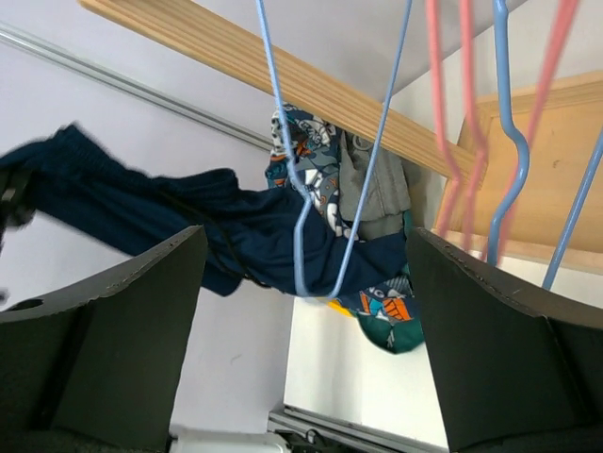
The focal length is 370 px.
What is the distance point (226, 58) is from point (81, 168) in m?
0.253

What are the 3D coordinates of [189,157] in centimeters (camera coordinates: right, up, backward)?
(-31.0, 17.7, -97.3)

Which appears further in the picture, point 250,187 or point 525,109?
point 250,187

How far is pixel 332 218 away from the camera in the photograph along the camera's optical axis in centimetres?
64.5

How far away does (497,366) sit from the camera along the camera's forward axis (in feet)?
0.282

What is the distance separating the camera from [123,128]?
899 millimetres

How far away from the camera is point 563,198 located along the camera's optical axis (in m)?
0.487

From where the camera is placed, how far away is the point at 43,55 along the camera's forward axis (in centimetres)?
82.4

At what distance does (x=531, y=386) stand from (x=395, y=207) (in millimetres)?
580

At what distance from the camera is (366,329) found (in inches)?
27.76

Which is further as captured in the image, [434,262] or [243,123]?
[243,123]

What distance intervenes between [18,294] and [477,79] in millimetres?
942

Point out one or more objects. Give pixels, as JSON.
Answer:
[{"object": "blue hanger", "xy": [300, 255]}]

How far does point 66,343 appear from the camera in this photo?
67 mm

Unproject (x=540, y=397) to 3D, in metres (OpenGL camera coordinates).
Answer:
(0.045, -0.034, -0.071)

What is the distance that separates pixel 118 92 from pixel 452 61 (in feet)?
2.553

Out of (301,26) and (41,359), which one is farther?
(301,26)

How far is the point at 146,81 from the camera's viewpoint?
86.3cm
